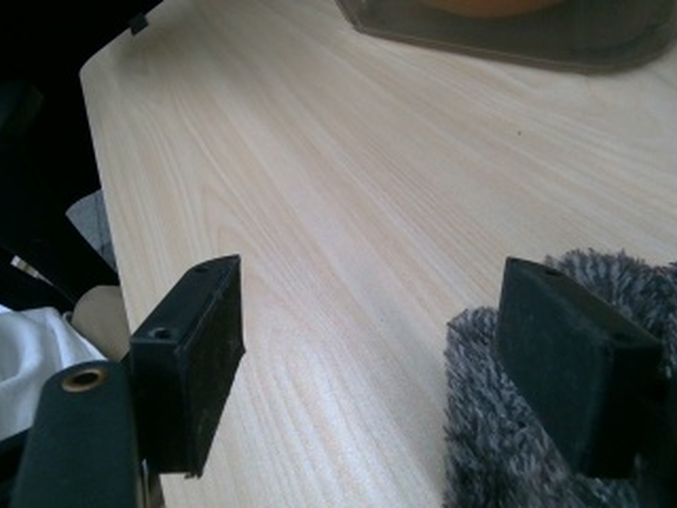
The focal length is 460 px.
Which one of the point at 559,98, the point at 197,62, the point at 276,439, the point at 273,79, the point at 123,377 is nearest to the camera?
the point at 123,377

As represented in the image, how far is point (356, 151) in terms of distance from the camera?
0.24 m

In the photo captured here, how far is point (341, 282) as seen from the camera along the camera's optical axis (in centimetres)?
19.6

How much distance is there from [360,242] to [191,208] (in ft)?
0.40

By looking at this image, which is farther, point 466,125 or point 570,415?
point 466,125

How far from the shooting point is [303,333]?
190 millimetres

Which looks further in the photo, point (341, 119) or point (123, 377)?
point (341, 119)

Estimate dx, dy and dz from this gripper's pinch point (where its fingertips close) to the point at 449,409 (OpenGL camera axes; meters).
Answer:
(0.028, -0.040, -0.026)

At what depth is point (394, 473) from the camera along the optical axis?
0.15 metres

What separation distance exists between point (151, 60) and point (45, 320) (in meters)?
0.26

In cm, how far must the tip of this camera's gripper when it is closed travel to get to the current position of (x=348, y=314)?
7.6

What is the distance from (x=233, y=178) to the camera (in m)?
0.27

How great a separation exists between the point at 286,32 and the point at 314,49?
0.05m

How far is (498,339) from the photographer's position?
10.5cm

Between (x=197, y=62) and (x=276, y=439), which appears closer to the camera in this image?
(x=276, y=439)

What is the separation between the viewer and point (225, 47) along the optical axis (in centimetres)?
37.7

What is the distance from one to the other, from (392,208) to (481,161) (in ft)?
0.14

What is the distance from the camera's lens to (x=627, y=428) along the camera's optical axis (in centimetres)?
6.7

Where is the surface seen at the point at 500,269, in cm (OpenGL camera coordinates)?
(5.9, -0.6, -17.0)

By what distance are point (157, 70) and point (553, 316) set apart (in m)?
0.43

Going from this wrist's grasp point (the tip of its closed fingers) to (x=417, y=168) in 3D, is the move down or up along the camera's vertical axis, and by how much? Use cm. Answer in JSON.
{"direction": "up", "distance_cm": 4.6}

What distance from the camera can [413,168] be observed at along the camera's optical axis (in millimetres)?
216

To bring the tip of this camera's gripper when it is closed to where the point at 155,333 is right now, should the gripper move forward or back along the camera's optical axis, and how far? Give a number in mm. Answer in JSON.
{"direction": "back", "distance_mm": 44}

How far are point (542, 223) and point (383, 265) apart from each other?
0.06 m

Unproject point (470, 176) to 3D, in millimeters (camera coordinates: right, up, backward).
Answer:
(57, 33, -198)

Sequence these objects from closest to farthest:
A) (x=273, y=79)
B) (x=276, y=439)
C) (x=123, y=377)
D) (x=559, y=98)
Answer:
(x=123, y=377) → (x=276, y=439) → (x=559, y=98) → (x=273, y=79)

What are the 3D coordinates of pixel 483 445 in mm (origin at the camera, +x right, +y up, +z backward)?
(40, -53, -127)
